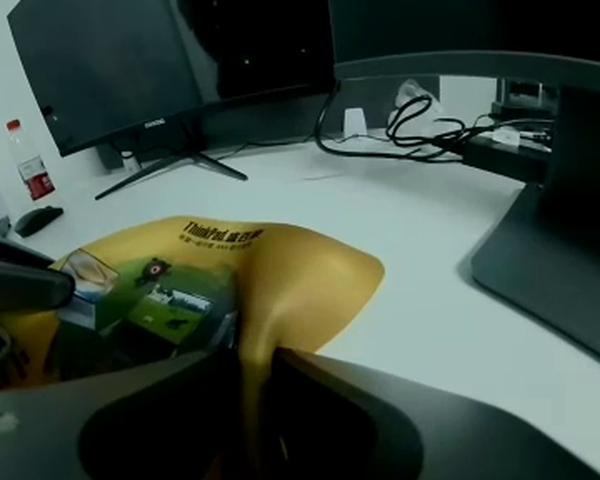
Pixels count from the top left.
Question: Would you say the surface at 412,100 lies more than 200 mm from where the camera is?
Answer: yes

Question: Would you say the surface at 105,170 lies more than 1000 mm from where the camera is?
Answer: no

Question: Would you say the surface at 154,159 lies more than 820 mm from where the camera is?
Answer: no

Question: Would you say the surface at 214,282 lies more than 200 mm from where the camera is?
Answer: no

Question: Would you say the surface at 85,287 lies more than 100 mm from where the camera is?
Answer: yes

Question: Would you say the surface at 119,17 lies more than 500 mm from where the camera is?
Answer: no

